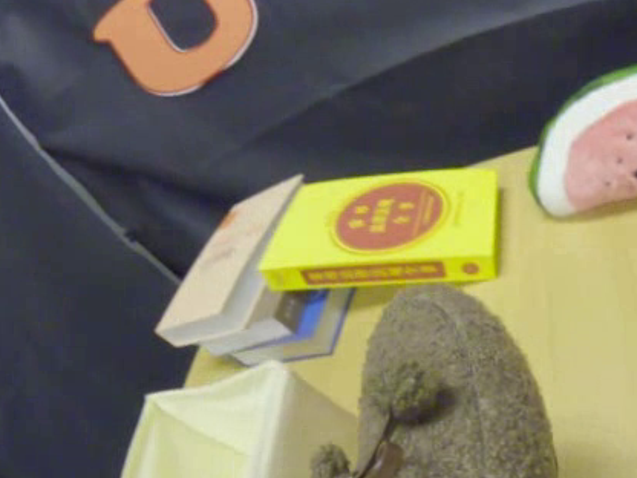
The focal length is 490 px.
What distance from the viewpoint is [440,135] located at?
817 mm

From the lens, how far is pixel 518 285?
0.468 metres

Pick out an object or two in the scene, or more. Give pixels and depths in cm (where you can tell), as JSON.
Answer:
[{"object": "brown fuzzy slipper", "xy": [452, 441]}, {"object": "yellow box", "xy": [388, 227], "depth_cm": 56.3}]

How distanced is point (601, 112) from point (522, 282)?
0.716 ft

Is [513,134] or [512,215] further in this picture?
[513,134]

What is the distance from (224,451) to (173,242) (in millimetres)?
793

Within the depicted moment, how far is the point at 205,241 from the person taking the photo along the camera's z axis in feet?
3.758

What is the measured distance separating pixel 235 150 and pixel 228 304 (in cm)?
46.8

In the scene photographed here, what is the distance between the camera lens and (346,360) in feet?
1.803

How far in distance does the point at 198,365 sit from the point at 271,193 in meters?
0.338

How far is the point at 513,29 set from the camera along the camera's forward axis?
2.151 feet

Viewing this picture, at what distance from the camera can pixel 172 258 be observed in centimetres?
121.7

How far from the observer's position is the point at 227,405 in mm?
386

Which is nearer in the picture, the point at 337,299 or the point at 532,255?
the point at 532,255

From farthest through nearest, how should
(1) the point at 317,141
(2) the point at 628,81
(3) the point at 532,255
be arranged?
(1) the point at 317,141 > (3) the point at 532,255 > (2) the point at 628,81

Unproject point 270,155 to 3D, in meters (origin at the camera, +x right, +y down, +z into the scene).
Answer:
(-0.105, -0.183, 0.948)

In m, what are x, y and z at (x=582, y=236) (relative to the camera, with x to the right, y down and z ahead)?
(0.272, -0.009, 0.465)

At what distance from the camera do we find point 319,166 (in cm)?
93.4
